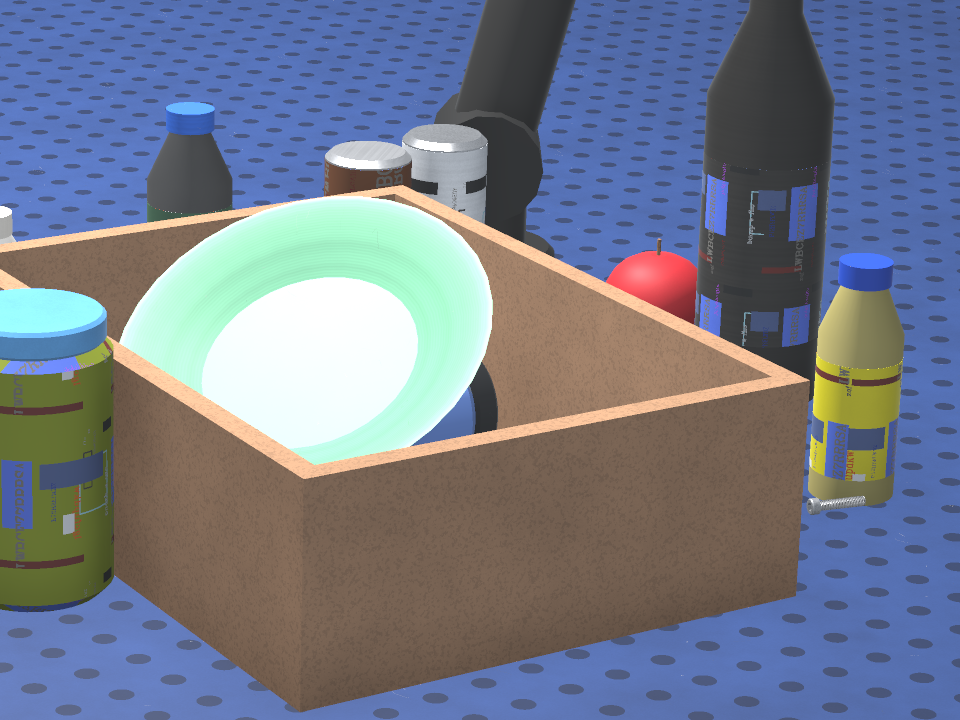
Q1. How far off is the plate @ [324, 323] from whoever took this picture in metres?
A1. approximately 1.95m

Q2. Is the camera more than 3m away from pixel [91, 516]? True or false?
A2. false

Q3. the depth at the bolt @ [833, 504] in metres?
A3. approximately 1.96m

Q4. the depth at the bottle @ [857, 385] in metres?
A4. approximately 1.95m

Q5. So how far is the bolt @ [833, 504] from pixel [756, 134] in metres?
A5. approximately 0.24m

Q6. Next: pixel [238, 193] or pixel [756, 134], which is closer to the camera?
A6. pixel [756, 134]

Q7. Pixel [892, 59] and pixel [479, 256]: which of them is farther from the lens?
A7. pixel [892, 59]

